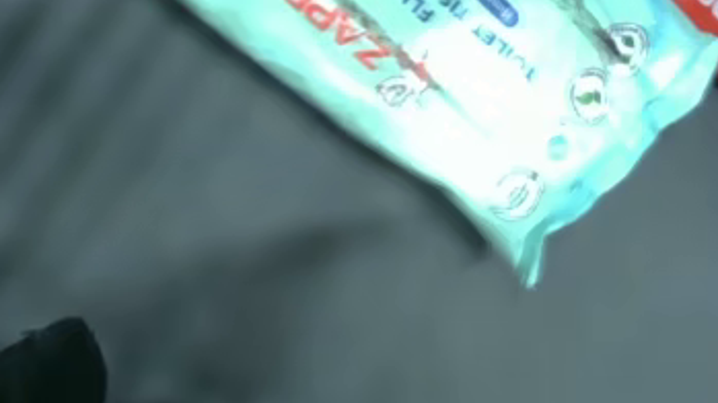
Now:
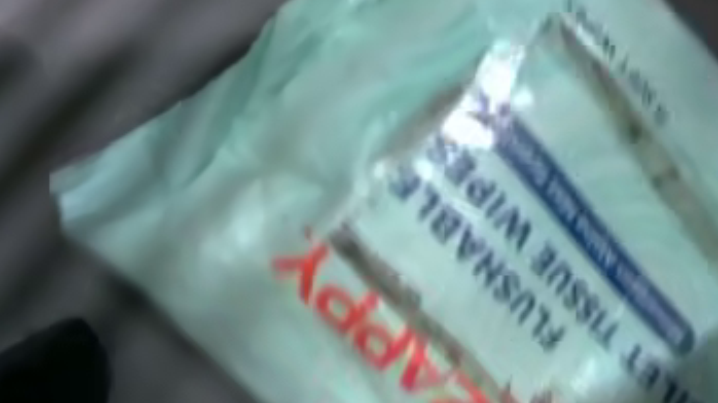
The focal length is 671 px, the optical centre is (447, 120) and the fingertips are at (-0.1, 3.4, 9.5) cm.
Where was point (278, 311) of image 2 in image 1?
out of view
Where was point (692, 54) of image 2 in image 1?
out of view
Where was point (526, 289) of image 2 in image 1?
out of view
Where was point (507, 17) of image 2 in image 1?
out of view
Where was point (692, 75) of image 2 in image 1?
out of view
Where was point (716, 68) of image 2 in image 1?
out of view
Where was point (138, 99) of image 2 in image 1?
out of view
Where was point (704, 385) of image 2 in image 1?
[525, 44]
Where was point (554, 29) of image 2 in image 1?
out of view
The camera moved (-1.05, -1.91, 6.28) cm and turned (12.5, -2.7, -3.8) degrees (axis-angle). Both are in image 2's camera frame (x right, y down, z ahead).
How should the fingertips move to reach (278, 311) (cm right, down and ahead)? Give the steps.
In image 1: out of view, so can't triangulate
Depth by eye ≈ 8.8 cm
Right of the camera = (x − centre x) × depth ÷ focal length = (278 − 447) × 8.8 ÷ 671 = -2.2 cm
Down from the camera = (y − centre y) × depth ÷ focal length = (311 − 120) × 8.8 ÷ 671 = 2.5 cm
From the fingertips = (right, down, depth) − fingertips = (-2.2, 2.5, 8.8) − (-0.1, 3.4, 9.5) = (-2.1, -0.9, -0.7) cm
Is that point where the fingertips would close? maybe
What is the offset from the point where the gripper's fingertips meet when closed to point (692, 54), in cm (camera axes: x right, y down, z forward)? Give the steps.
In image 1: out of view, so can't triangulate
Depth by eye ≈ 10.2 cm
Right of the camera = (x − centre x) × depth ÷ focal length = (692 − 447) × 10.2 ÷ 671 = 3.7 cm
Down from the camera = (y − centre y) × depth ÷ focal length = (54 − 120) × 10.2 ÷ 671 = -1.0 cm
From the fingertips = (right, down, depth) − fingertips = (3.7, -1.0, 10.2) − (-0.1, 3.4, 9.5) = (3.8, -4.4, 0.7) cm
Is that point where the fingertips would close? no
